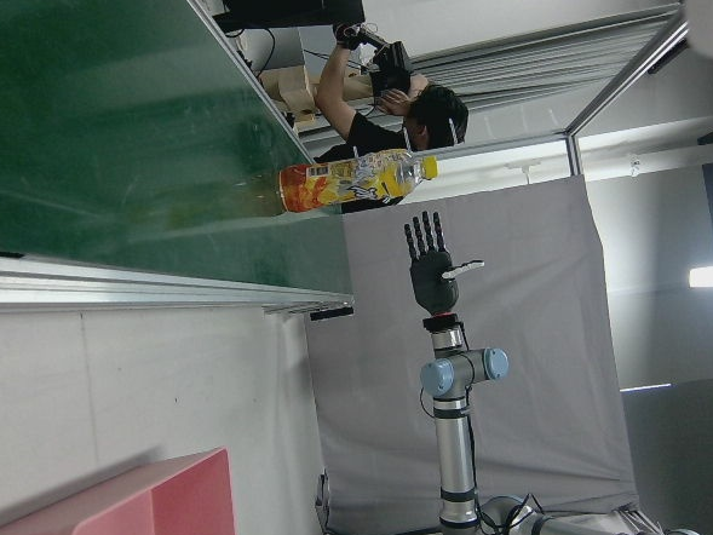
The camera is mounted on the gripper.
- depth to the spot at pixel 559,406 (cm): 167
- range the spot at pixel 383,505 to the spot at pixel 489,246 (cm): 86
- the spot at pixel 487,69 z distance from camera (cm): 285
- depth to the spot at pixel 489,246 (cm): 172
